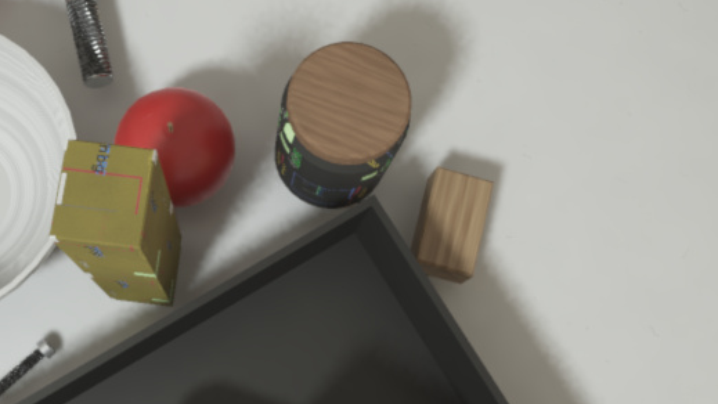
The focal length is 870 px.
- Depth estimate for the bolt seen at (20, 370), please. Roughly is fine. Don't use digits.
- fifty centimetres
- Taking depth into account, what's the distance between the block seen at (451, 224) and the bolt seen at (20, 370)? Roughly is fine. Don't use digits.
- twenty-seven centimetres
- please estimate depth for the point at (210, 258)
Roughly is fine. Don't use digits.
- fifty-four centimetres
